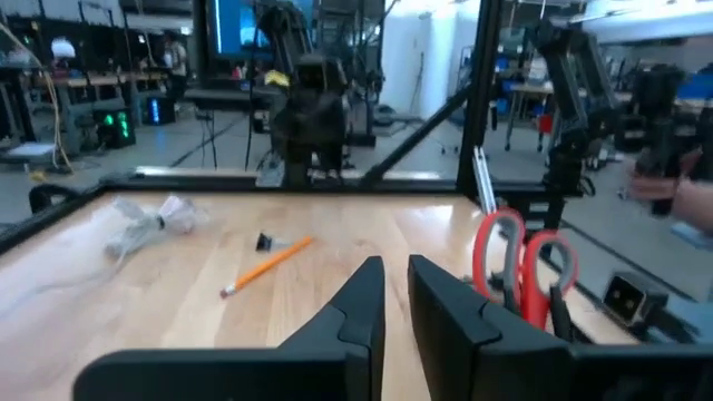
How far away does the spot at pixel x=539, y=91 sit from the point where this was shot? Write numbers in words. Answer: Four hundred eighty-five centimetres
For this image, is the spot at pixel x=396, y=123 less than 60 centimetres away from the camera? Answer: No
Check: the spot at pixel x=448, y=348 nearer than 14 centimetres to camera? Answer: Yes
Now determine: the spot at pixel x=51, y=339 or the spot at pixel x=99, y=279, which is farther from the camera? Answer: The spot at pixel x=99, y=279
How distant is the spot at pixel x=556, y=181 from the spot at pixel x=539, y=91? Write numbers in words. Answer: Four hundred seventy-four centimetres
What's the camera's distance to the spot at pixel x=556, y=181? Write numbers in words. Answer: Eighty-two centimetres
